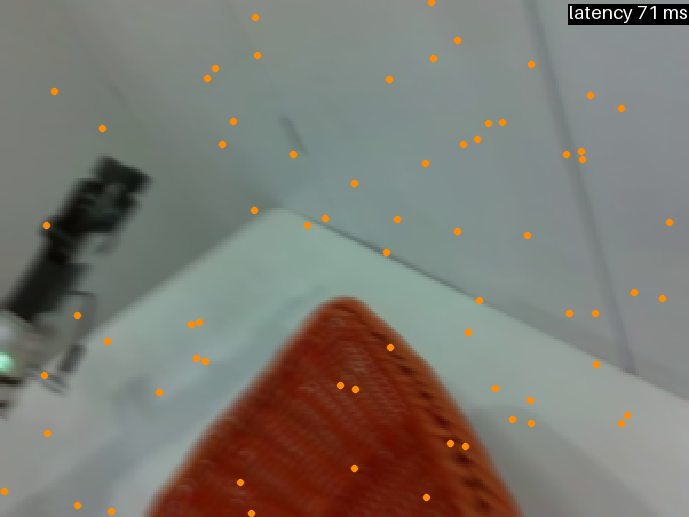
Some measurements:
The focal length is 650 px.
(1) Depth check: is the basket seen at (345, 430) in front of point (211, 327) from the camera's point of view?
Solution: Yes.
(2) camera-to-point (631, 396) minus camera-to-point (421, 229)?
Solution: -13.1 cm.
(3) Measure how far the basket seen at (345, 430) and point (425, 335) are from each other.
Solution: 16.6 cm.
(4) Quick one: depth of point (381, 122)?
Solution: 52.0 cm.
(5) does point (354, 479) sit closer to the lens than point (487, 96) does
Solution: No.
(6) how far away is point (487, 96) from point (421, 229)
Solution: 21.6 cm.
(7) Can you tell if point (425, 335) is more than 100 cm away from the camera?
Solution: No.
